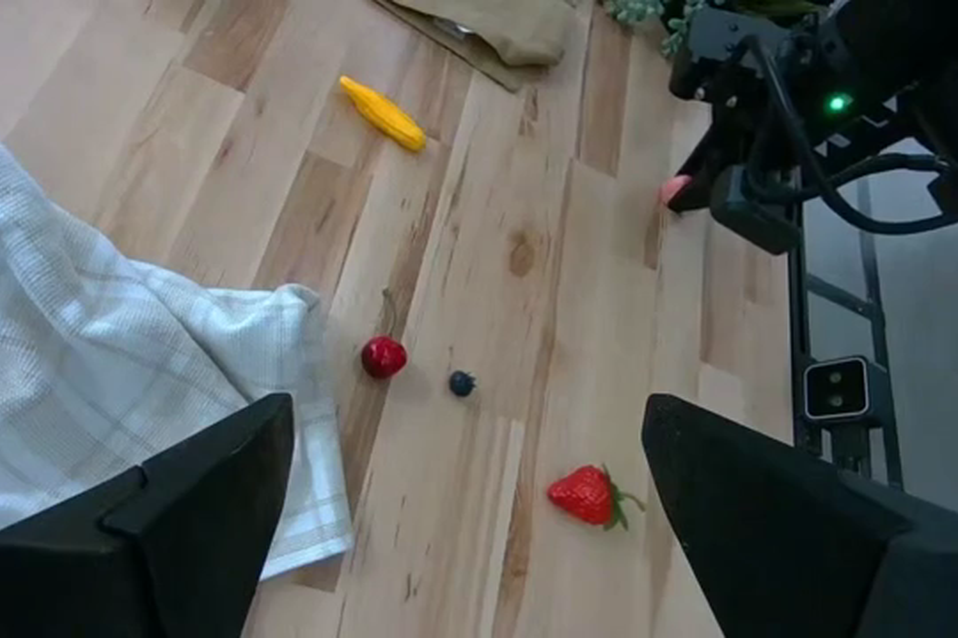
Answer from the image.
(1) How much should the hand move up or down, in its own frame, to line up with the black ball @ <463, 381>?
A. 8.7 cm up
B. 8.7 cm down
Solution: B
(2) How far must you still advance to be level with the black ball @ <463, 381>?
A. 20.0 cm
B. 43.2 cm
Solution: A
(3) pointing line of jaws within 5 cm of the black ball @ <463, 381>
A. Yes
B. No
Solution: B
